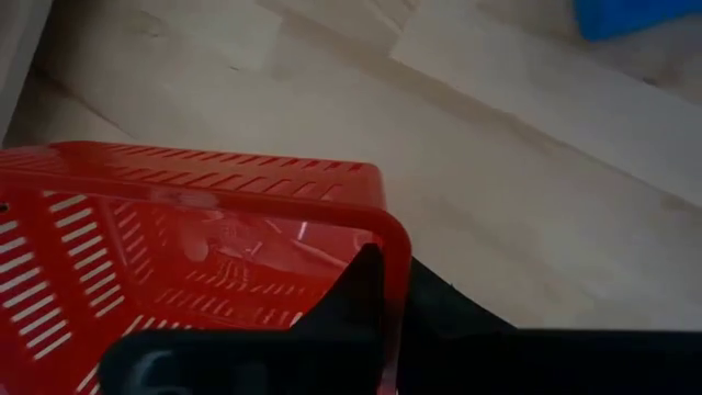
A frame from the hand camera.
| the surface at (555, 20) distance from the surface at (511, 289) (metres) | 0.16 |
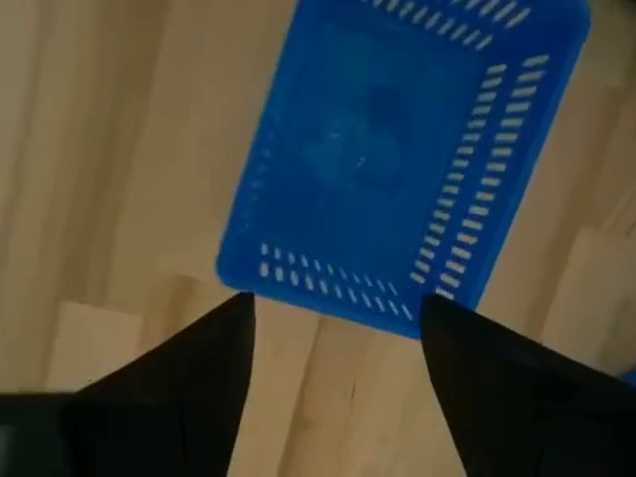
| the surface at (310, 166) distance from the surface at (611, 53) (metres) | 0.18 |
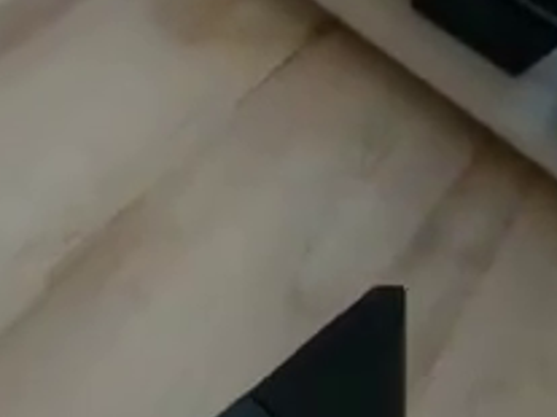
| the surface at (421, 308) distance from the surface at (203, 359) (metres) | 0.13 |
